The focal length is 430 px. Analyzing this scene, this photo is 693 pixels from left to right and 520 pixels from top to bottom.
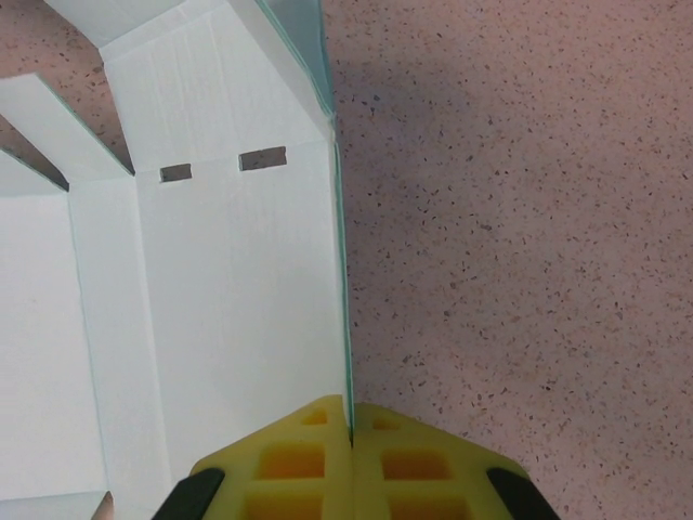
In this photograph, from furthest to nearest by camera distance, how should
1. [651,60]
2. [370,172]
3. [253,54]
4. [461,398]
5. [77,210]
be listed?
[651,60], [370,172], [461,398], [77,210], [253,54]

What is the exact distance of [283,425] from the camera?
78mm

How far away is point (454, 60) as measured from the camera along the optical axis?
28.9 centimetres

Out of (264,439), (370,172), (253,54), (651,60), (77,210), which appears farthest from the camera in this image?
(651,60)

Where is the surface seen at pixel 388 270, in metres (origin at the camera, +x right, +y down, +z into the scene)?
(0.024, 0.004, 0.252)

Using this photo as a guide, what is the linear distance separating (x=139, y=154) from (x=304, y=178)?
80 mm

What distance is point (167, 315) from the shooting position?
0.518 feet

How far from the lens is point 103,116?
247 millimetres

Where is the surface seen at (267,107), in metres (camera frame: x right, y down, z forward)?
(-0.022, -0.043, 0.116)

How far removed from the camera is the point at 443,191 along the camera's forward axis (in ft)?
0.877

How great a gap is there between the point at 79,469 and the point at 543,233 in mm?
284

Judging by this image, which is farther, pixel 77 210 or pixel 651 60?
pixel 651 60

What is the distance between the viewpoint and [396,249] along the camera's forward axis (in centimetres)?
25.5

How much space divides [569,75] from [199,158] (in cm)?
28.1

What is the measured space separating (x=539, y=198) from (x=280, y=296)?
216 millimetres

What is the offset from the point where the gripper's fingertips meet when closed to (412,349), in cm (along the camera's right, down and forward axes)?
(3.5, 1.4, 15.1)

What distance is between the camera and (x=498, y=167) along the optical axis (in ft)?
0.906

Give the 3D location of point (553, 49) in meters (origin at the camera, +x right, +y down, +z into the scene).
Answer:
(0.148, -0.155, 0.303)

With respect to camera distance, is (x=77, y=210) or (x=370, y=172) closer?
(x=77, y=210)

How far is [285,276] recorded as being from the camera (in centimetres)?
12.2

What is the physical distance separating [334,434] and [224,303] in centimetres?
7.7

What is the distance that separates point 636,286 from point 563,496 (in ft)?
0.453

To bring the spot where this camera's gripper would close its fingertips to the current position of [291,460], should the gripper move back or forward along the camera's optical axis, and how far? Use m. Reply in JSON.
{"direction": "back", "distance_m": 0.021}

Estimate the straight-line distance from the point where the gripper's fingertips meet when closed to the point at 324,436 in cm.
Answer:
2.1

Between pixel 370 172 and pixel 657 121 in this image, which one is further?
pixel 657 121

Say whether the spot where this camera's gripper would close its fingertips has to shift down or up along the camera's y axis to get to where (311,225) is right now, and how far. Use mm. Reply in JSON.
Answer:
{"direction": "up", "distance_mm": 45}

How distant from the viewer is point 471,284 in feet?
0.843
